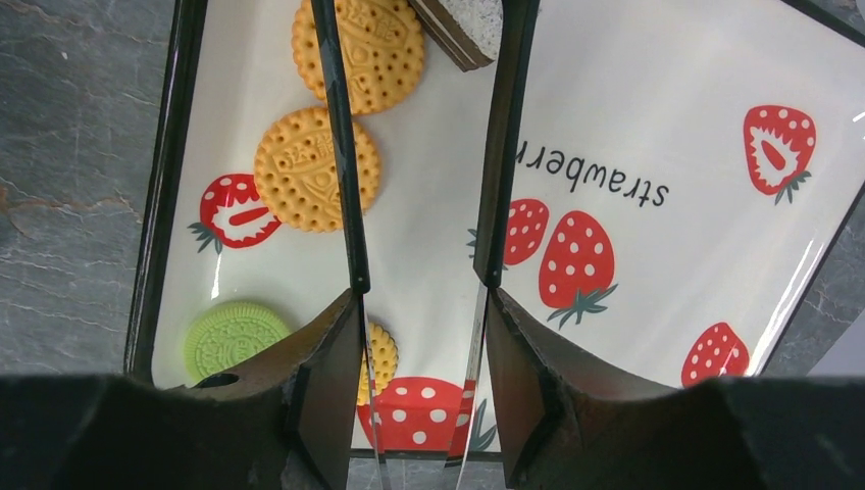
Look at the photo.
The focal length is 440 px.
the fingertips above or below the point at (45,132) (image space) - Below
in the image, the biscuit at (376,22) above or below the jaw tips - Above
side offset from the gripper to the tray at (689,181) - Right 5.5 inches
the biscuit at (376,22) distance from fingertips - 3.9 inches
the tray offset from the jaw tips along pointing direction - 3.7 inches
